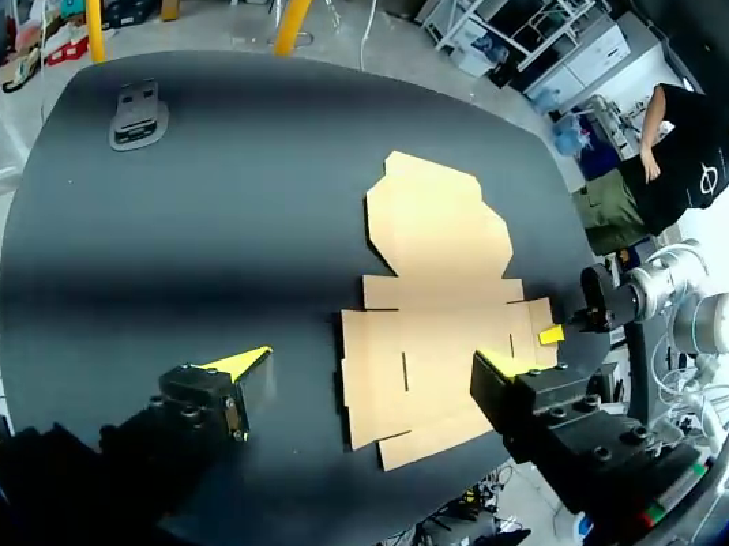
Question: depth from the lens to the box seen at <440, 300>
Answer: Approx. 344 millimetres.

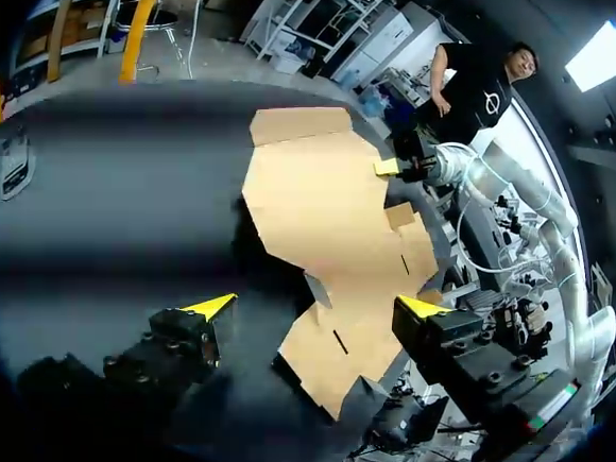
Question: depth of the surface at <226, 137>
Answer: Approx. 325 millimetres.

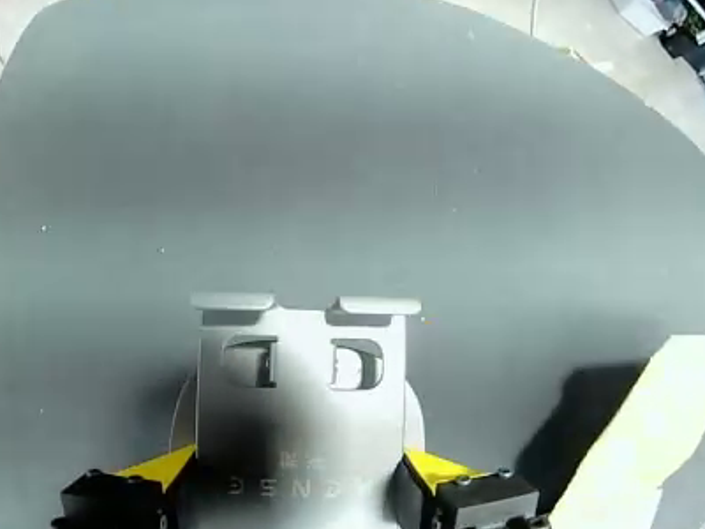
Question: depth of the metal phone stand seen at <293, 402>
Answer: Approx. 85 millimetres.

